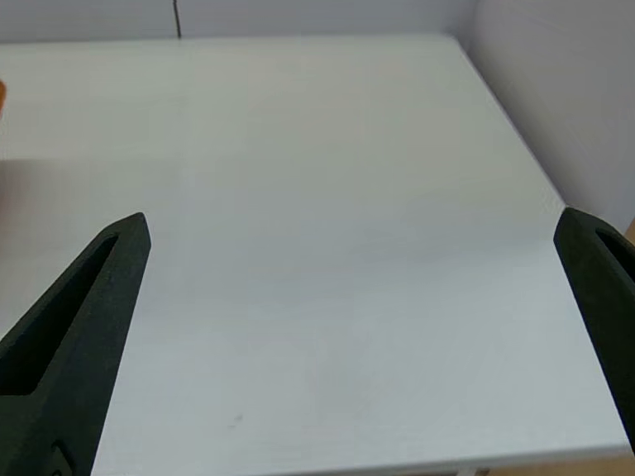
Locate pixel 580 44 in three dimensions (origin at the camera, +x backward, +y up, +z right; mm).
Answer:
(-516, 184, 250)

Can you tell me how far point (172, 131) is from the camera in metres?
0.56

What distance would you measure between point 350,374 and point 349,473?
0.06m

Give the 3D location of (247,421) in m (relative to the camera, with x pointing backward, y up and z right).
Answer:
(-0.324, -0.113, -0.043)

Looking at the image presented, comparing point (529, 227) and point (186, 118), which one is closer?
point (529, 227)

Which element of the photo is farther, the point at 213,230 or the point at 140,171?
the point at 140,171

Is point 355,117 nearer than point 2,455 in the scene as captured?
No

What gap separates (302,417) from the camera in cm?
32.8

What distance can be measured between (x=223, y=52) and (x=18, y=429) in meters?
0.70

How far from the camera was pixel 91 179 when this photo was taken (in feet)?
1.62

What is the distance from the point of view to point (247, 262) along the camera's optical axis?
425 mm

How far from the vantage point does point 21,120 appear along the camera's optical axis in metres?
0.57

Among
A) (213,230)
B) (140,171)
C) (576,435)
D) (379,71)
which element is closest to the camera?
(576,435)

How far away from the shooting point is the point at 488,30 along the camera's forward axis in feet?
2.32

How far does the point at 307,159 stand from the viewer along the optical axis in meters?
0.53

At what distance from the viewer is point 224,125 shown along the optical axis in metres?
0.57

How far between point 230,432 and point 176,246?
0.565 ft

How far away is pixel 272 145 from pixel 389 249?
0.592 ft

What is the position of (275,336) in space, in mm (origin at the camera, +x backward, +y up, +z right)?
(-372, -69, -30)

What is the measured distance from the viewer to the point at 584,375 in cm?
35.8

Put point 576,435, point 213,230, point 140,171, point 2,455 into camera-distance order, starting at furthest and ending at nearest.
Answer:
point 140,171, point 213,230, point 576,435, point 2,455

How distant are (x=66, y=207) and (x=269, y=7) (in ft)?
1.34

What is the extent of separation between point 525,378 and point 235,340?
19.7cm
